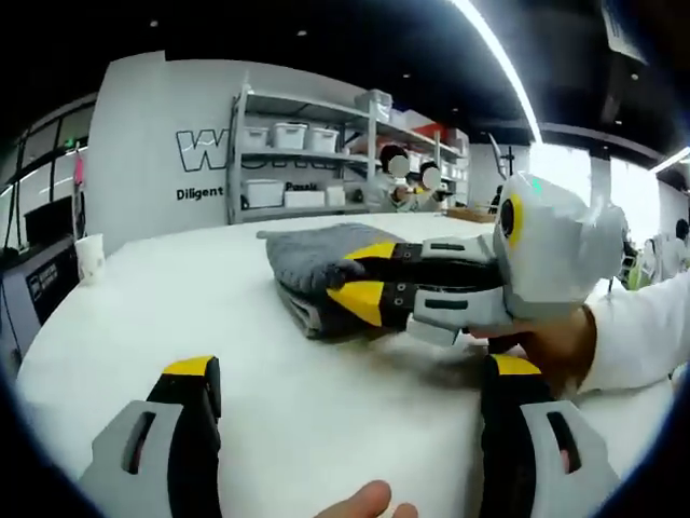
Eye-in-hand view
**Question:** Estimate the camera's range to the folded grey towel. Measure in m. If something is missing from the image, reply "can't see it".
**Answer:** 0.24 metres

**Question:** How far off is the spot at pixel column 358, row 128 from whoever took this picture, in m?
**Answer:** 2.98 metres

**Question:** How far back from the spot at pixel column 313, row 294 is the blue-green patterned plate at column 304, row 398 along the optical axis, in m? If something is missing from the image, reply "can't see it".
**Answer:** can't see it

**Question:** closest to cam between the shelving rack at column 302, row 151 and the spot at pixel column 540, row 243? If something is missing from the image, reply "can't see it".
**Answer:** The spot at pixel column 540, row 243

